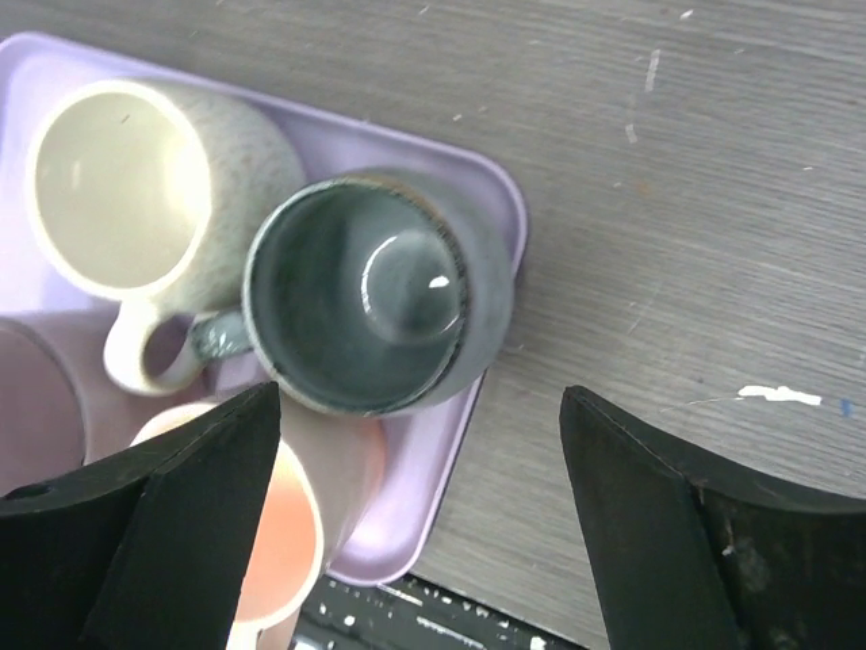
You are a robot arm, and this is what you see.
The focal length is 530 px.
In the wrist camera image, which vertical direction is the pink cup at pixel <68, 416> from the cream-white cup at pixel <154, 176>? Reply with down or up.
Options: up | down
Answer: down
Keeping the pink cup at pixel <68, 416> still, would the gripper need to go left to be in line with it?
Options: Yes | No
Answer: Yes
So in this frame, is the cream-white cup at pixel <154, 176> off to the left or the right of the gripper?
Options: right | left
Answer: left
